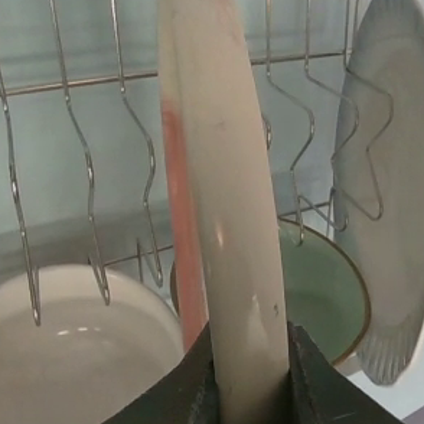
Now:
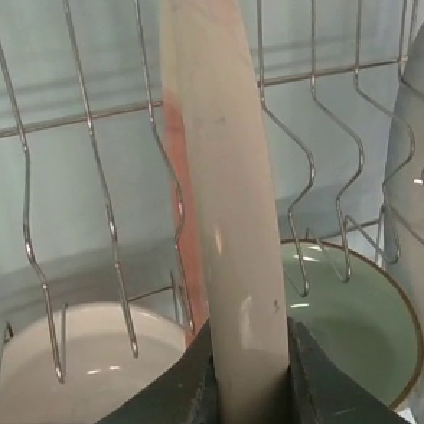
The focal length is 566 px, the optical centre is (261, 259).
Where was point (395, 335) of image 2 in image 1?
[345, 297]
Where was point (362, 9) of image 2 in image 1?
[312, 6]
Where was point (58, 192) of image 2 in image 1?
[34, 159]
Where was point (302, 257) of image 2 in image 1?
hidden
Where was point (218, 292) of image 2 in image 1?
moved
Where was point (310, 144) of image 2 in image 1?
[267, 128]
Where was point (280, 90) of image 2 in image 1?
hidden
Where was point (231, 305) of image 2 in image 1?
moved
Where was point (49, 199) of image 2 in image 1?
[26, 166]
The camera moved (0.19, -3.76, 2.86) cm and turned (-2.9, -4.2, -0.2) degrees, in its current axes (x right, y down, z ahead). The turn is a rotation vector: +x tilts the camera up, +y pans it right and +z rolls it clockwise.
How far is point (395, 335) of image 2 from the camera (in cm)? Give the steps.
Match in image 1: (345, 297)
Lens distortion: small
Without the rotation = (345, 297) rotated by (2.9, 4.2, 0.2) degrees = (388, 269)
Shift in y = 269 - 335 = -66 px
Pixels from centre = 269 - 259 = 10 px
Depth = (focal length * move down - pixels from centre * move ahead) / shift = (566 * (-3.76) - 10 * 2.86) / (-66) = (-2128.16 - 28.6) / (-66) = -2156.76 / (-66) = 32.7 cm
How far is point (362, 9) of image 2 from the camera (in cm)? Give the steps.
Match in image 1: (312, 6)
Lens distortion: small
Without the rotation = (312, 6) rotated by (2.9, 4.2, 0.2) degrees = (357, -32)
Shift in y = -32 - 9 = -41 px
Pixels from centre = -32 - 259 = -291 px
Depth = (focal length * move down - pixels from centre * move ahead) / shift = (566 * (-3.76) - (-291) * 2.86) / (-41) = (-2128.16 - (-832.26)) / (-41) = -1295.9 / (-41) = 31.6 cm
